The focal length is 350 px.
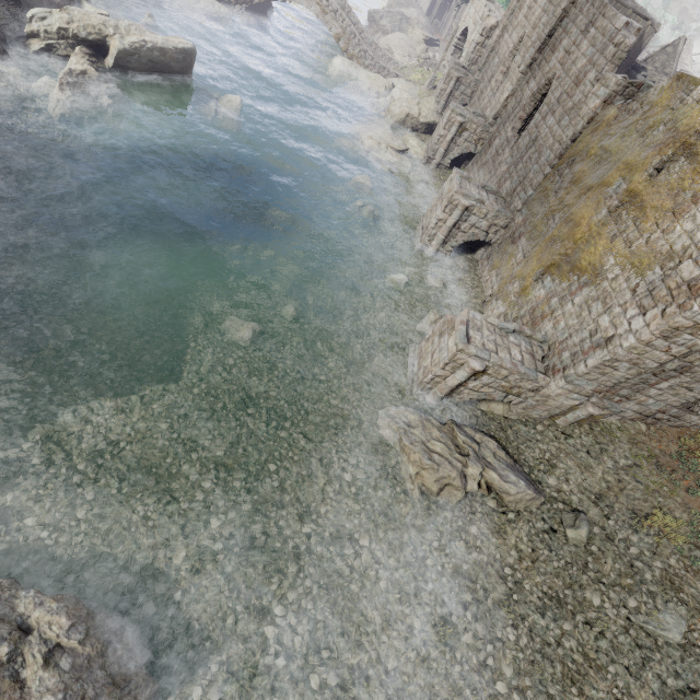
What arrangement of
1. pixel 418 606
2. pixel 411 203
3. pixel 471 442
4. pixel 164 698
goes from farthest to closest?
pixel 411 203, pixel 471 442, pixel 418 606, pixel 164 698

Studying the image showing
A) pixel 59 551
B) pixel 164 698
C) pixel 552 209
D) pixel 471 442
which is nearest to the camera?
pixel 164 698

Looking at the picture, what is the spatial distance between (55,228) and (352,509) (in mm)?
14150

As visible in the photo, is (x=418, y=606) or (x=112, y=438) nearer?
(x=418, y=606)

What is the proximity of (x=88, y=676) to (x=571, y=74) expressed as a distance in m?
25.4

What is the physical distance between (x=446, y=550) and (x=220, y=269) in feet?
42.5

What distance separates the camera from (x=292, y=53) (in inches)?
1282

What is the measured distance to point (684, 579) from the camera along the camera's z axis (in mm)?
9578

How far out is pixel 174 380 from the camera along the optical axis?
10.8 m

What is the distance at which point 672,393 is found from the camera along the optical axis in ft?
35.5

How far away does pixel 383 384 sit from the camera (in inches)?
505

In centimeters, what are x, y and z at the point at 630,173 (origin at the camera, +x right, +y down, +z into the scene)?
(860, -541, 1073)

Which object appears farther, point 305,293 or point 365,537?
point 305,293

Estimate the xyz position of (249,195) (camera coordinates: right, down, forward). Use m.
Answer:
(-5.27, -8.15, 18.42)

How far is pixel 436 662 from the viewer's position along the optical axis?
8102 mm

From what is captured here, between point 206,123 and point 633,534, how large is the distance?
27670mm

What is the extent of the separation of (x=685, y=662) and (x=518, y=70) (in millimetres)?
26754

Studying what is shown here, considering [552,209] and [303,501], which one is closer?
[303,501]

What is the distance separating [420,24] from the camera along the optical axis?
46.0 metres

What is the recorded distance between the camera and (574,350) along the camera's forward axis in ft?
34.9

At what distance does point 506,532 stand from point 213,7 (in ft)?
134

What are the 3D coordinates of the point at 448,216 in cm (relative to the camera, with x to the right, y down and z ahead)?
(481, -651, 1700)

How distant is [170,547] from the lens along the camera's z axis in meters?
8.22
